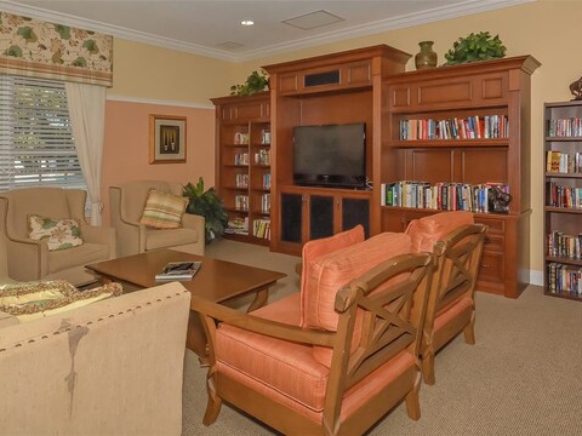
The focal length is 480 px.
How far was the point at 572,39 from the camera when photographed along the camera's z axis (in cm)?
422

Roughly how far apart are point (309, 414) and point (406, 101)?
3.76 meters

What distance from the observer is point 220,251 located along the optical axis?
632 cm

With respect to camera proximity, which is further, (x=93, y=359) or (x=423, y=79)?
(x=423, y=79)

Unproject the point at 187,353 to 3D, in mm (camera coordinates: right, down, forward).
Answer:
(-663, 868, 3106)

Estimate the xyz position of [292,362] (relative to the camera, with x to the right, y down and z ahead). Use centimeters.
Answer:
(1, 56, 185)

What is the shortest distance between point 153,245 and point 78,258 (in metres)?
0.86

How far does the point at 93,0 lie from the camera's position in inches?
192

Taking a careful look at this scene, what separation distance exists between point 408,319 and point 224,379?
86 cm

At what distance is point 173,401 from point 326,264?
0.67 m

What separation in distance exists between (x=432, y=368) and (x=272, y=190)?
3830mm

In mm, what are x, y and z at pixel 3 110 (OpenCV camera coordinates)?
(-2951, -1102, 5051)

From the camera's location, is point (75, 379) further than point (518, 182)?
No

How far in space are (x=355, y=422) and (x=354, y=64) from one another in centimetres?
408

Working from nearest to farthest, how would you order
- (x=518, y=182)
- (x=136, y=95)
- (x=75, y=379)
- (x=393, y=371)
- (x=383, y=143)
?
(x=75, y=379) → (x=393, y=371) → (x=518, y=182) → (x=383, y=143) → (x=136, y=95)

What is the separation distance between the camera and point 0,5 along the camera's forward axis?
4875 millimetres

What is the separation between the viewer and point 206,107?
702 cm

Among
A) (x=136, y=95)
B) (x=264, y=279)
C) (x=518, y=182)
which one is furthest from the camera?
(x=136, y=95)

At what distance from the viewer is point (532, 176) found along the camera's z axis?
14.8ft

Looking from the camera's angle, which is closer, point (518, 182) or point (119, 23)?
point (518, 182)

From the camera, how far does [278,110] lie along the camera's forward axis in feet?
19.6

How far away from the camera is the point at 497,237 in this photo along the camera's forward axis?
14.0 ft

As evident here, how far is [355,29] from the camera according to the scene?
572cm
